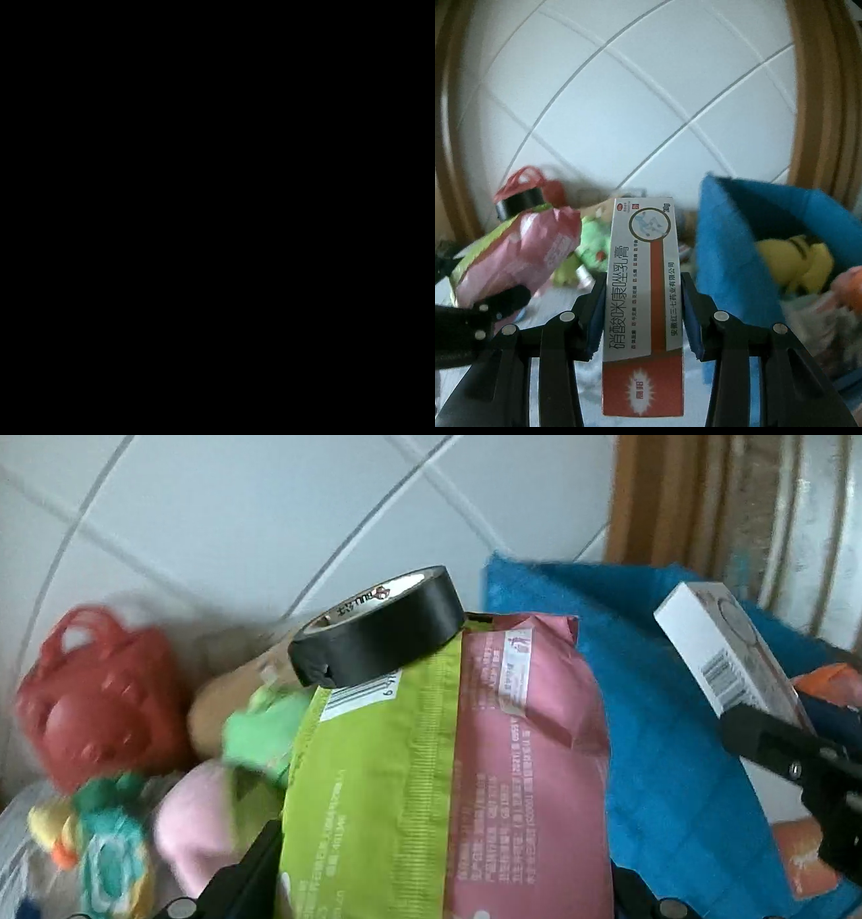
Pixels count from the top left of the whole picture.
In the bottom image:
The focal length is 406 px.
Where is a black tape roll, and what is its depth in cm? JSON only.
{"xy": [379, 636], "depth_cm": 11.0}
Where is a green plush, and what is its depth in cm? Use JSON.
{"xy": [261, 734], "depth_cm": 42.5}
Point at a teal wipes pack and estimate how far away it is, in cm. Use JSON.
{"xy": [109, 865], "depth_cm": 36.4}
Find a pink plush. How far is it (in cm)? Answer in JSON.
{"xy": [195, 838], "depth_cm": 38.1}
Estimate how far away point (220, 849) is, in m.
0.386
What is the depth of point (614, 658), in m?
0.321
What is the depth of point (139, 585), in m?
0.512
